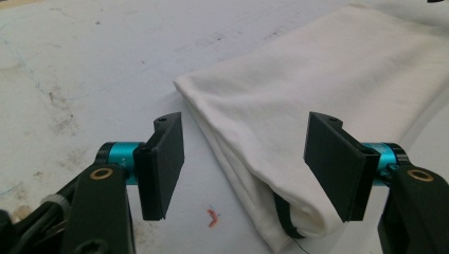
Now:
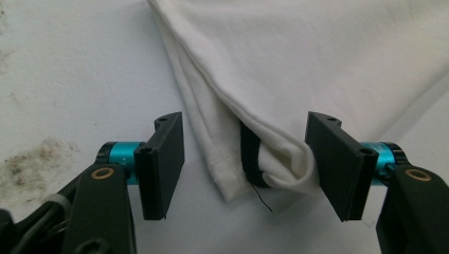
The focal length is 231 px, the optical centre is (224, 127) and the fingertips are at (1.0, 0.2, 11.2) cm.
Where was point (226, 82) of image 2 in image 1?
[255, 157]
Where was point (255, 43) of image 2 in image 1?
[271, 124]
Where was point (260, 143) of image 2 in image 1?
[290, 206]
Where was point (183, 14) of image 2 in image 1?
[213, 104]
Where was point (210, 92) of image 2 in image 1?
[246, 169]
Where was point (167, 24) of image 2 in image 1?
[197, 109]
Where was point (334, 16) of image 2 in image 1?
[324, 96]
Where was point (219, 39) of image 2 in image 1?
[244, 122]
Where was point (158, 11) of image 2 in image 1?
[186, 96]
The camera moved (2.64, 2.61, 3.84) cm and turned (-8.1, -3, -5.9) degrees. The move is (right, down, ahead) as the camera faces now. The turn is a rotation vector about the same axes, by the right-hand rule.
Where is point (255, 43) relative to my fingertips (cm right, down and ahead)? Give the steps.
In image 1: (271, 124)
Lens distortion: small
With the camera's turn undone = (271, 124) rotated by (8.1, 3, 5.9) degrees = (286, 96)
Parallax in y = 96 − 43 = 53 px
Pixels from centre = 96 − 127 = -31 px
Depth = (focal length × move down − pixels from centre × move ahead) / parallax = (231 × 2.61 − (-31) × 3.84) / 53 = (602.91 − (-119.04)) / 53 = 721.95 / 53 = 13.6 cm
Right of the camera = (x − centre x) × depth / focal length = (255 − 224) × 13.6 / 231 = 1.8 cm
Down from the camera = (y − centre y) × depth / focal length = (43 − 127) × 13.6 / 231 = -4.9 cm
From the fingertips = (right, down, depth) − fingertips = (1.8, -4.9, 13.6) − (1.0, 0.2, 11.2) = (0.8, -5.1, 2.4) cm
If I closed now, would that point be between the fingertips? no
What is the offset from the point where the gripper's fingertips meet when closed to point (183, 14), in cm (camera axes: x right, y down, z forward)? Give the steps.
In image 1: (213, 104)
Lens distortion: small
With the camera's turn undone = (213, 104) rotated by (8.1, 3, 5.9) degrees = (229, 70)
Parallax in y = 70 − 14 = 56 px
Pixels from centre = 70 − 127 = -57 px
Depth = (focal length × move down − pixels from centre × move ahead) / parallax = (231 × 2.61 − (-57) × 3.84) / 56 = (602.91 − (-218.88)) / 56 = 821.79 / 56 = 14.7 cm
Right of the camera = (x − centre x) × depth / focal length = (183 − 224) × 14.7 / 231 = -2.6 cm
Down from the camera = (y − centre y) × depth / focal length = (14 − 127) × 14.7 / 231 = -7.2 cm
From the fingertips = (right, down, depth) − fingertips = (-2.6, -7.2, 14.7) − (1.0, 0.2, 11.2) = (-3.6, -7.4, 3.5) cm
If I closed now, would that point be between the fingertips? no
